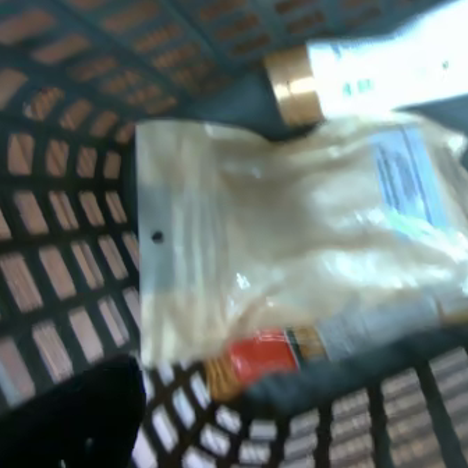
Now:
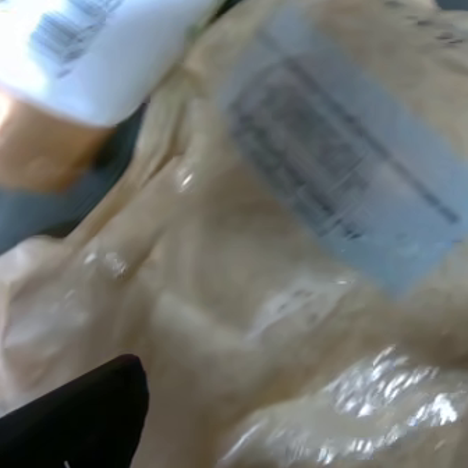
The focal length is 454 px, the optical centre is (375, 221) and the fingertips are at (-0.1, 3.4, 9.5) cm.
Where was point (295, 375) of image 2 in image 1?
[348, 245]
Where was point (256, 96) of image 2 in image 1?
[390, 148]
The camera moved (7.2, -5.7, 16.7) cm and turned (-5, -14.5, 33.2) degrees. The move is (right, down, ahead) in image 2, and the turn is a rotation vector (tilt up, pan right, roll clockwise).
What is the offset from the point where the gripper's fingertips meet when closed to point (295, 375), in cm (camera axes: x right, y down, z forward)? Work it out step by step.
In image 1: (348, 245)
Lens distortion: small
Without the rotation = (348, 245) rotated by (5, 14.5, -33.2) degrees = (464, 186)
Parallax in y = 186 − 375 = -189 px
Pixels from centre = 186 − 221 = -35 px
Depth = (focal length × move down − pixels from centre × move ahead) ÷ parallax = (454 × (-5.7) − (-35) × 16.7) ÷ (-189) = (-2587.8 − (-584.5)) ÷ (-189) = -2003.3 ÷ (-189) = 10.6 cm
Right of the camera = (x − centre x) × depth ÷ focal length = (295 − 375) × 10.6 ÷ 454 = -1.9 cm
Down from the camera = (y − centre y) × depth ÷ focal length = (375 − 221) × 10.6 ÷ 454 = 3.6 cm
Offset = (right, down, depth) − fingertips = (-1.9, 3.6, 10.6) − (-0.1, 3.4, 9.5) = (-1.8, 0.2, 1.1) cm
If I closed now, would that point be between the fingertips? maybe
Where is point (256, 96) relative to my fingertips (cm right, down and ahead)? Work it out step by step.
In image 1: (390, 148)
Lens distortion: small
Without the rotation = (390, 148) rotated by (5, 14.5, -33.2) degrees = (446, 77)
Parallax in x = 446 − 256 = 190 px
Pixels from centre = 446 − 375 = 71 px
Depth = (focal length × move right − pixels from centre × move ahead) ÷ parallax = (454 × 7.2 − 71 × 16.7) ÷ 190 = (3268.8 − 1185.7) ÷ 190 = 2083.1 ÷ 190 = 11.0 cm
Right of the camera = (x − centre x) × depth ÷ focal length = (256 − 375) × 11.0 ÷ 454 = -2.9 cm
Down from the camera = (y − centre y) × depth ÷ focal length = (96 − 221) × 11.0 ÷ 454 = -3.0 cm
Offset = (right, down, depth) − fingertips = (-2.9, -3.0, 11.0) − (-0.1, 3.4, 9.5) = (-2.8, -6.4, 1.5) cm
If I closed now, would that point be between the fingertips? no
